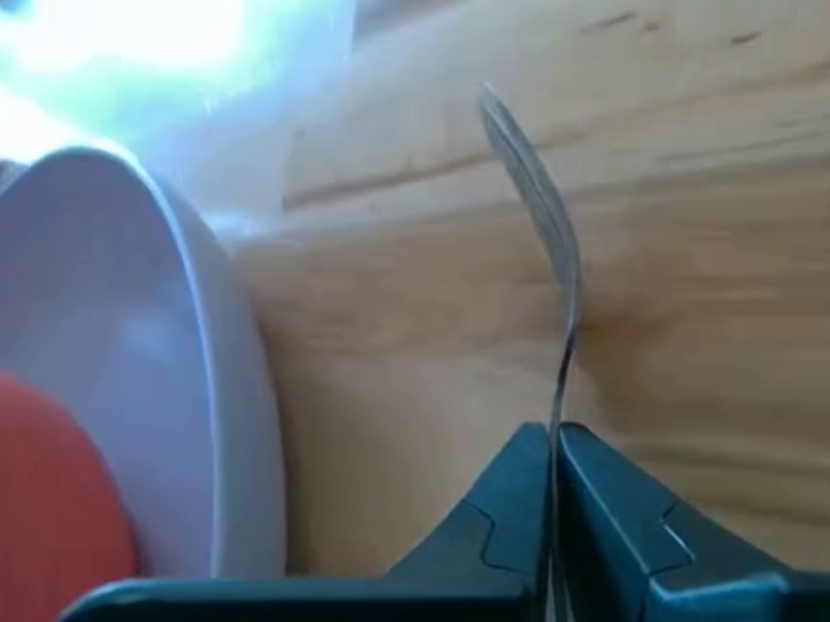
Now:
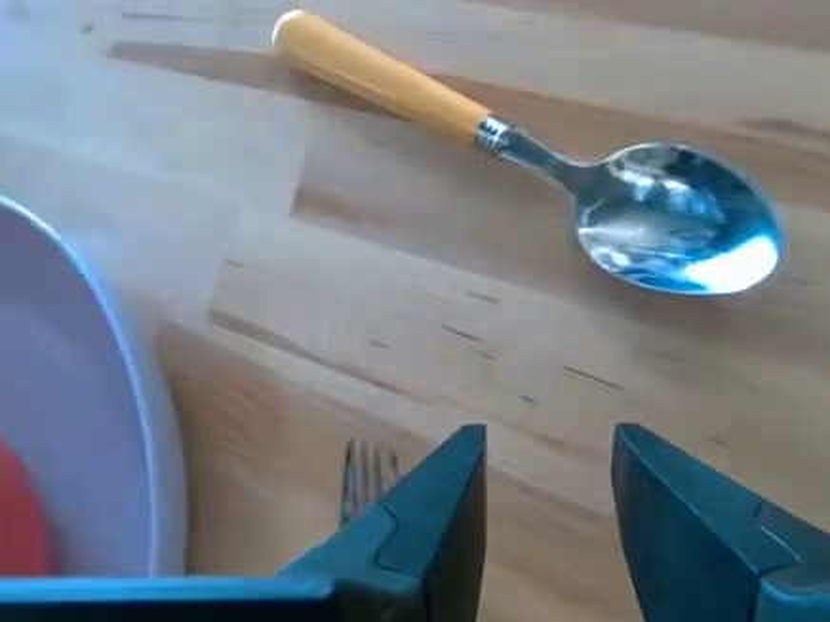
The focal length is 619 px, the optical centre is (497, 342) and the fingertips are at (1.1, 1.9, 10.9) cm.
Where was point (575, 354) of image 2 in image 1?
out of view
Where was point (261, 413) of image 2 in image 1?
[355, 284]
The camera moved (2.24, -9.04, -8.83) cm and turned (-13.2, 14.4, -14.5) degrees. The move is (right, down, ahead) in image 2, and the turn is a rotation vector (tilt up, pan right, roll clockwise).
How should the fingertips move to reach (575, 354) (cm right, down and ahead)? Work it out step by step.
Match in image 1: out of view, so can't triangulate
Depth by eye ≈ 19.4 cm
Right of the camera = (x - centre x) × depth / focal length = (575 - 497) × 19.4 / 619 = 2.4 cm
Down from the camera = (y - centre y) × depth / focal length = (354 - 342) × 19.4 / 619 = 0.4 cm
From the fingertips = (right, down, depth) - fingertips = (2.4, 0.4, 19.4) - (1.1, 1.9, 10.9) = (1.3, -1.5, 8.5) cm
Between the fingers? no
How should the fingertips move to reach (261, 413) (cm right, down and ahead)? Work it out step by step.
Match in image 1: (355, 284)
Lens distortion: small
Without the rotation = (355, 284) rotated by (13.2, -14.4, 14.5) degrees = (207, 60)
Shift in y = 60 - 413 = -353 px
Pixels from centre = 60 - 342 = -282 px
Depth = (focal length × move down - pixels from centre × move ahead) / shift = (619 × (-9.04) - (-282) × (-8.83)) / (-353) = (-5595.76 - 2490.06) / (-353) = -8085.82 / (-353) = 22.9 cm
Right of the camera = (x - centre x) × depth / focal length = (261 - 497) × 22.9 / 619 = -8.7 cm
Down from the camera = (y - centre y) × depth / focal length = (413 - 342) × 22.9 / 619 = 2.6 cm
From the fingertips = (right, down, depth) - fingertips = (-8.7, 2.6, 22.9) - (1.1, 1.9, 10.9) = (-9.8, 0.7, 12.0) cm
Between the fingers? no
